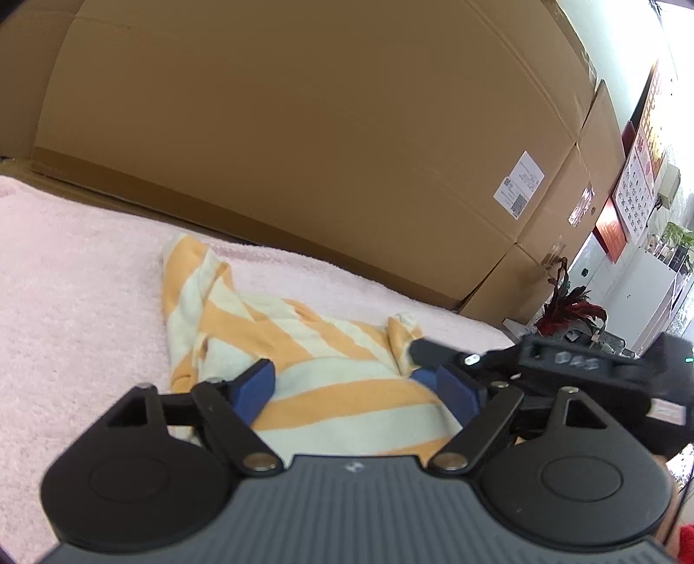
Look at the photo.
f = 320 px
Point 459,319 is at a depth of 483 mm.
Point 459,319 and point 228,78 sit about 441 mm from each other.
The Euclidean distance from point 98,264 to point 466,87 measures 399 mm.
The camera is separated from point 228,78 by 234 mm.
The distance from the camera to point 576,298 exceeds that to point 260,327 by 372 mm.
